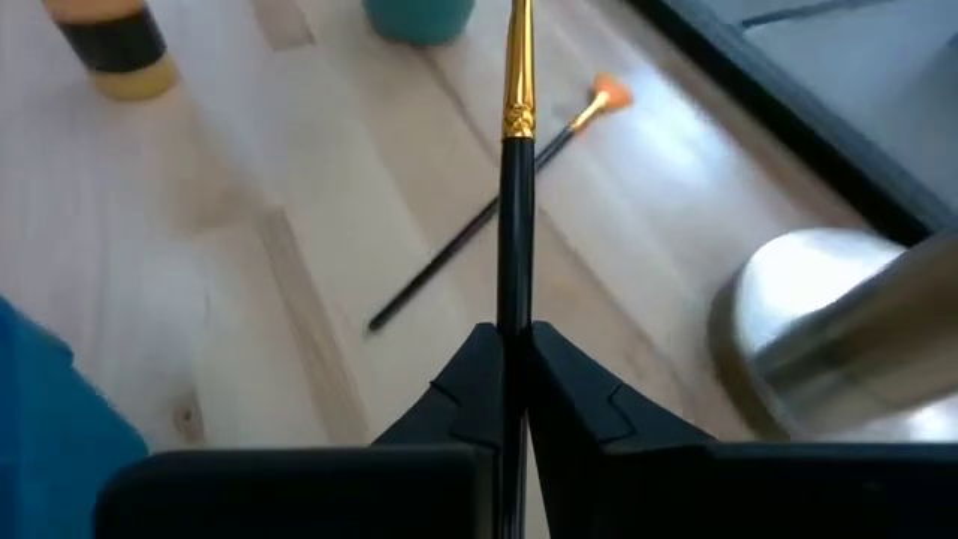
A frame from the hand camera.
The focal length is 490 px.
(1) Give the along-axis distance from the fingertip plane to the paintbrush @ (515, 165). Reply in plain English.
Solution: Moving straight along its axis, the tool tip reaches the level of the paintbrush @ (515, 165) after 10 millimetres.
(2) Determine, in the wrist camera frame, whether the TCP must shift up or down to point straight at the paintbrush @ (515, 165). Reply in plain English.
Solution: Pointing the TCP at the paintbrush @ (515, 165) means moving it in the image up.
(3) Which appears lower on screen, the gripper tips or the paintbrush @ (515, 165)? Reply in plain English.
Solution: In the camera image, the gripper tips appear lower than the paintbrush @ (515, 165).
